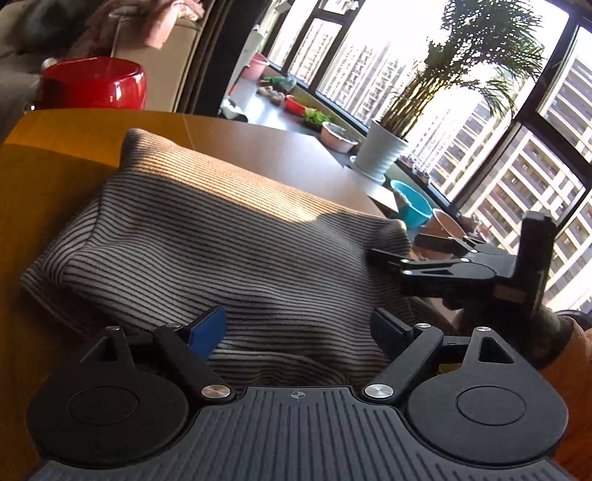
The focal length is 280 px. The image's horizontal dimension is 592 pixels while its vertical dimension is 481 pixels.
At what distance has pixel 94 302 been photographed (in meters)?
0.109

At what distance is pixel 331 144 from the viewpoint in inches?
85.23

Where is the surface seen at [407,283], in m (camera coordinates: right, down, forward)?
(0.089, 0.031, 0.209)

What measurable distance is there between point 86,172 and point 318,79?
305.3cm

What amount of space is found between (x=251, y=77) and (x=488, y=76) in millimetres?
2676

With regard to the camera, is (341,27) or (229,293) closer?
(229,293)

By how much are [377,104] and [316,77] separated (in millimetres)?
871

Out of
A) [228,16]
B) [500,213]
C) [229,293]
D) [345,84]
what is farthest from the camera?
[345,84]

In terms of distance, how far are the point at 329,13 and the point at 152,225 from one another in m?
3.439

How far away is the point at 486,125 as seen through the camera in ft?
4.880

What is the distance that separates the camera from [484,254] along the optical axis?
23.4 cm

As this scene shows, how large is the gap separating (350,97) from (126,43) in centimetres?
243.5

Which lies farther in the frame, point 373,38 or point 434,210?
point 373,38

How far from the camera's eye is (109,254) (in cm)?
12.6

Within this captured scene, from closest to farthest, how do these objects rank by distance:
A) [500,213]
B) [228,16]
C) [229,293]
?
[229,293] → [228,16] → [500,213]

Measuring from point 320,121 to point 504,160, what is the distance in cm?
158.5

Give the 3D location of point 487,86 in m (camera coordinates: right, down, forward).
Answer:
(1.308, -1.085, 1.325)

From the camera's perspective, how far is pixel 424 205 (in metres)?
1.769

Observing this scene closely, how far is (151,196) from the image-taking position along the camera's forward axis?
0.161 metres

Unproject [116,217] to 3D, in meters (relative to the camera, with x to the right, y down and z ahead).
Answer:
(-0.113, -0.017, 0.146)

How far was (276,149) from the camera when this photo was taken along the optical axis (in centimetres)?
41.9

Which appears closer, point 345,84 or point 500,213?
point 500,213

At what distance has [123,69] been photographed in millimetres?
380
